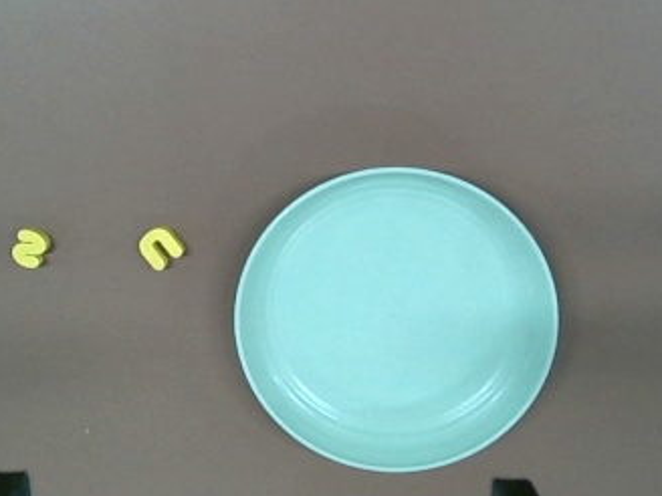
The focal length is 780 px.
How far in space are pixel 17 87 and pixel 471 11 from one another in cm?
28.3

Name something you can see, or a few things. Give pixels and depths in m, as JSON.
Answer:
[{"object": "green plate", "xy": [396, 319], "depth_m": 0.503}]

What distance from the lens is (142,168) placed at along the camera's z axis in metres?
0.490

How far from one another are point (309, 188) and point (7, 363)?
241 mm

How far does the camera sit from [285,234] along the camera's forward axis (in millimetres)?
480

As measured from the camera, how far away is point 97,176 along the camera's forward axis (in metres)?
0.493

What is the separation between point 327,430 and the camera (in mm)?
518

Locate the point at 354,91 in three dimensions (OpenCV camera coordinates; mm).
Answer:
(14, -95, 472)

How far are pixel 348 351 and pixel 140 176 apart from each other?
0.174 m

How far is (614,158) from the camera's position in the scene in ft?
1.558

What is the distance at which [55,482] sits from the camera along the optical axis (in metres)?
0.553

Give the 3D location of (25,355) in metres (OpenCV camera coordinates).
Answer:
(-0.207, 0.073, 0.529)

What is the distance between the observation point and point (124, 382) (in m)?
0.530

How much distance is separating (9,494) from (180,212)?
0.365 metres

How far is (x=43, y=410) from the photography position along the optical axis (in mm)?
538

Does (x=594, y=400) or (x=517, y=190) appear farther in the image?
(x=594, y=400)

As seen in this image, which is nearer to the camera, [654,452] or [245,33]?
[245,33]

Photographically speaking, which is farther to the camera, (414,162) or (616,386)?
(616,386)
